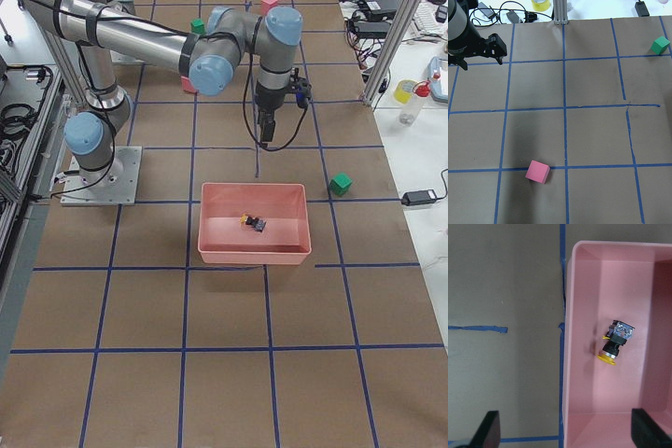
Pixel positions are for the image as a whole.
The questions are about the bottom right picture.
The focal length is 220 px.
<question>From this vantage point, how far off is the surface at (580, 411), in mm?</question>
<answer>440 mm.</answer>
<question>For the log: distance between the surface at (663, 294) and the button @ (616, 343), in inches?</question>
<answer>Around 5.2 in.</answer>
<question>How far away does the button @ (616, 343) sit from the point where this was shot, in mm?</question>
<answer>The button @ (616, 343) sits about 390 mm away.</answer>
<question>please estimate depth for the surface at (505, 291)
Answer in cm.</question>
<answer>It's 38.0 cm away.</answer>
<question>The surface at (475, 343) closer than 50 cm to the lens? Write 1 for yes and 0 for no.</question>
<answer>1</answer>
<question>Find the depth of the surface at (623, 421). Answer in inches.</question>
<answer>About 17.0 in from the camera.</answer>
